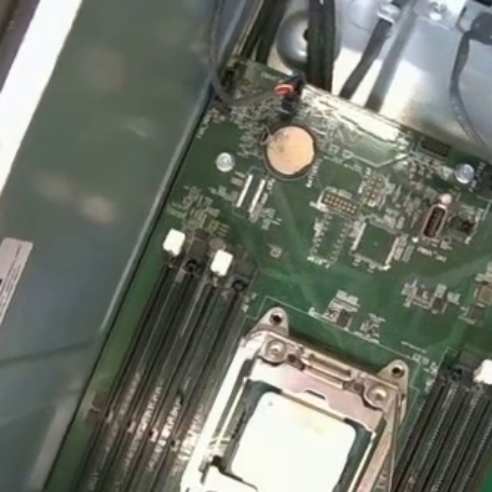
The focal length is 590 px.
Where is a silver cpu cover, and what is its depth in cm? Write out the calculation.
Pixel: (293, 439)
Opposite edges: (212, 409), (375, 480)
Size in the image = √((375 - 212)² + (480 - 409)²) = 178 px
Physical size ≈ 7.6 cm
Depth = focal length · physical size / size in the image = 590 · 7.6 / 178 = 25.2 cm
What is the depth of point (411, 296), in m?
0.25
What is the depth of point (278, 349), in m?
0.24
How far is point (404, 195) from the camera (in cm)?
24.7
